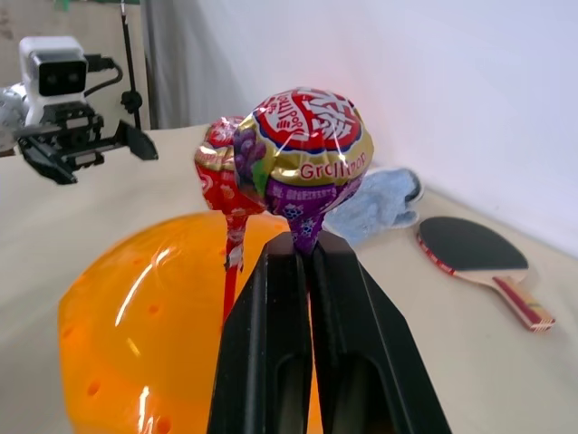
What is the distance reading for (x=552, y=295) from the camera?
16.66 inches

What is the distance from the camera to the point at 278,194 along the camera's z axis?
0.257ft

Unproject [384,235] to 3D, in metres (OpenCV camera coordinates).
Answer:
(0.133, 0.025, 0.502)

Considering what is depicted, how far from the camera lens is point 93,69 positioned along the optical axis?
340 mm

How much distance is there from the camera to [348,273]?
77 millimetres

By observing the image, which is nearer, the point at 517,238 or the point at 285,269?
the point at 285,269

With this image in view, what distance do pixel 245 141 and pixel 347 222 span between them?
0.426 metres

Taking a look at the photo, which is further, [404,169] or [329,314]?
[404,169]

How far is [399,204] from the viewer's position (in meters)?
0.523

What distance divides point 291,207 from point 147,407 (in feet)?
0.356

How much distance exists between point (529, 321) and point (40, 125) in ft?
1.729

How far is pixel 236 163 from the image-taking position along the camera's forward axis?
0.284 ft

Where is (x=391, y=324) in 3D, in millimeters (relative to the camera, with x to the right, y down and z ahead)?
(19, 20, 65)

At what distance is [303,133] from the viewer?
0.077 meters

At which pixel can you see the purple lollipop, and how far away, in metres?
[307,149], 0.076 metres

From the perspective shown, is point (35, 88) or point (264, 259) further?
point (35, 88)

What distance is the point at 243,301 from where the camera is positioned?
0.070 metres
